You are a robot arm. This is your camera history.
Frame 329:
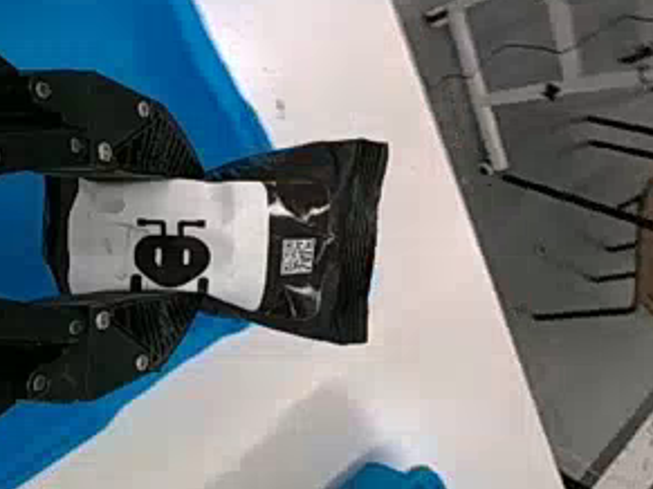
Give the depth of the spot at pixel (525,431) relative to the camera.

596 mm

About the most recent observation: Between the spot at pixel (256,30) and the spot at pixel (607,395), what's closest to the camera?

the spot at pixel (256,30)

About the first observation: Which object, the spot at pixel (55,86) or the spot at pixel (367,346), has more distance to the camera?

the spot at pixel (367,346)

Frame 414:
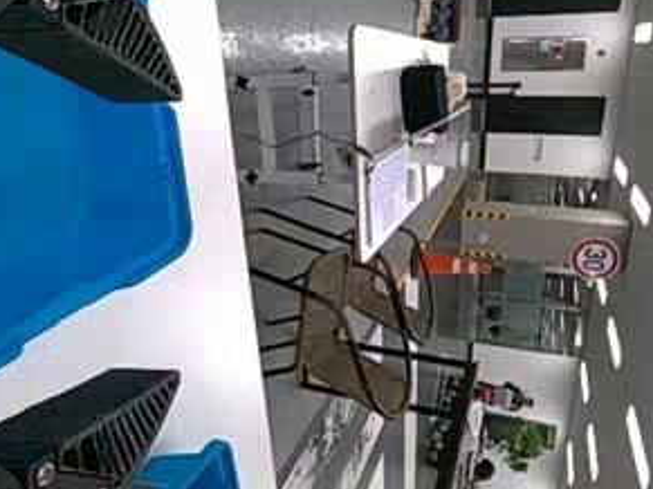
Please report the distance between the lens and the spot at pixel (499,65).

9362 mm

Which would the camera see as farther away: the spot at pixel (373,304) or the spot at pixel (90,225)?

the spot at pixel (373,304)

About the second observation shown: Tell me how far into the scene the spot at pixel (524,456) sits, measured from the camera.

9372 mm

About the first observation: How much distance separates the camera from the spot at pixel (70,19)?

310 mm

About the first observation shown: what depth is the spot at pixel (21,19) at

299 mm

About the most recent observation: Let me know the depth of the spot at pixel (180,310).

542 mm

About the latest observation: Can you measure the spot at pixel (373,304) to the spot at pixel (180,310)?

1745 mm

